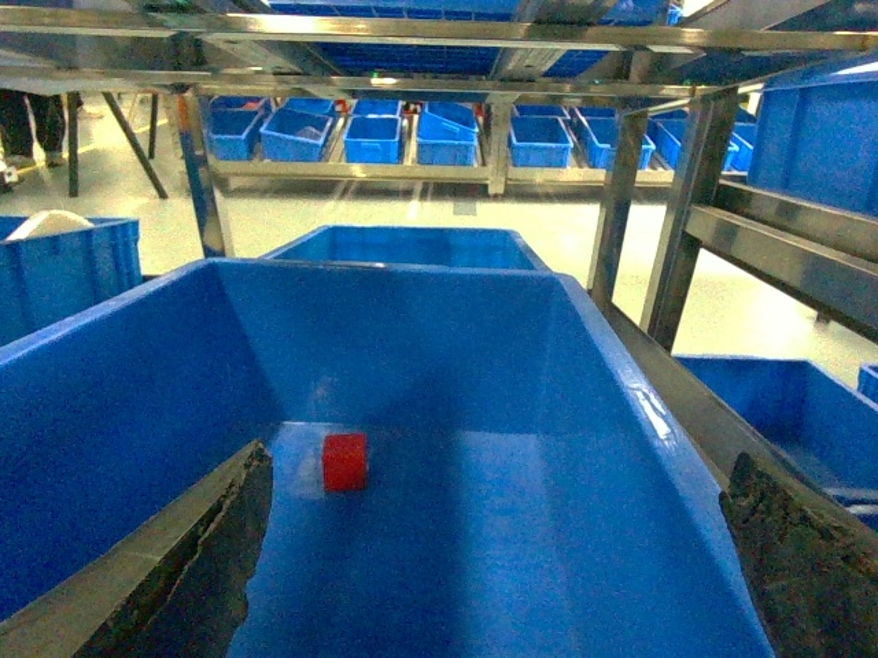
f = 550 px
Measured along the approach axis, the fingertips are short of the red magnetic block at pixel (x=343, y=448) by 28.0 centimeters.
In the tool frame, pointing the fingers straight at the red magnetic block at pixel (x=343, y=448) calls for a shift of 10.3 centimeters left and 24.0 centimeters down.
